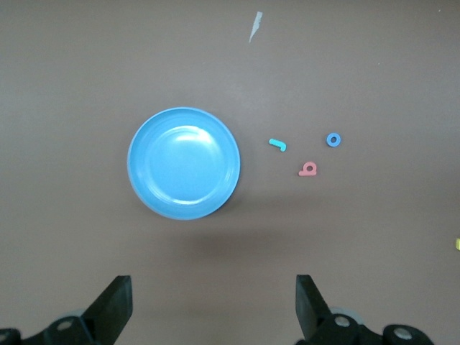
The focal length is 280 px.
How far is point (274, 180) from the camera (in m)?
0.517
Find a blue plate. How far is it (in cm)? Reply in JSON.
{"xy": [184, 154], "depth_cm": 50.4}
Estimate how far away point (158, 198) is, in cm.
50.8
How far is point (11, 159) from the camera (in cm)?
51.0
